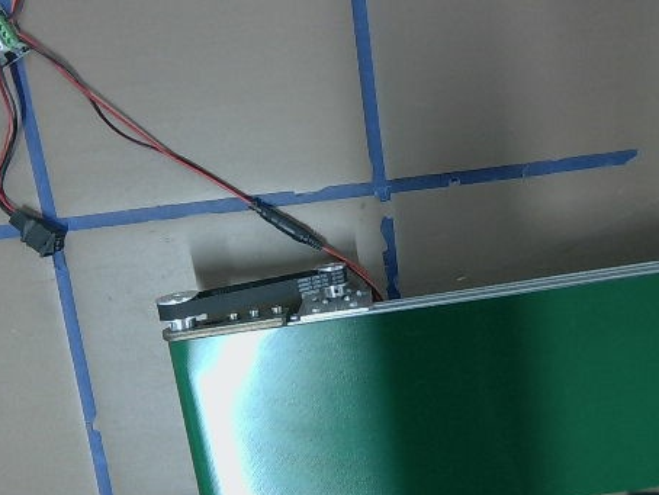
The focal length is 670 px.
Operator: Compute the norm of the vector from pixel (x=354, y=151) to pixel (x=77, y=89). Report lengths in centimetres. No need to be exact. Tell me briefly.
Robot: Just about 20 centimeters.
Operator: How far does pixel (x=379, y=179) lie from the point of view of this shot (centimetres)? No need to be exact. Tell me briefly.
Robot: Depth: 49 centimeters.
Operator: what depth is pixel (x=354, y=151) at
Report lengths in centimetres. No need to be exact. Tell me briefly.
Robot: The depth is 48 centimeters.
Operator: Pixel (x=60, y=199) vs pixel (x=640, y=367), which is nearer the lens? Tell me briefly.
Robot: Pixel (x=640, y=367).
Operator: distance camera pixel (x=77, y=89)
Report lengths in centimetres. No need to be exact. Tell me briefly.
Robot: Around 48 centimeters.
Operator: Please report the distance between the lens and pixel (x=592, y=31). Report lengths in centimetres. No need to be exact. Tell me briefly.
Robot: Approximately 47 centimeters.
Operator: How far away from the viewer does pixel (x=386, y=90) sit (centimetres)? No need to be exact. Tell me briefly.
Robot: 48 centimeters.
